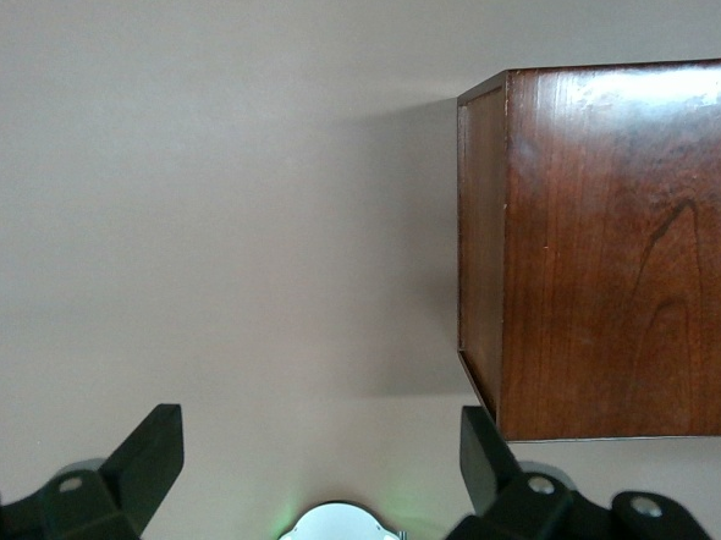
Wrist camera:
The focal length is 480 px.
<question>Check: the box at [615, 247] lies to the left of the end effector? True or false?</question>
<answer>false</answer>
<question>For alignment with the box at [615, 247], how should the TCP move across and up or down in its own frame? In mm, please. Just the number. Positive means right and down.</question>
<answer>[243, -44]</answer>
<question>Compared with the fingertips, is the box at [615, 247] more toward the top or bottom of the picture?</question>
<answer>top</answer>
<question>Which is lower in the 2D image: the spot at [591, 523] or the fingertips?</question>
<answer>the spot at [591, 523]</answer>
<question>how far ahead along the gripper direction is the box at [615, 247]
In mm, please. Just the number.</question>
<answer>256</answer>
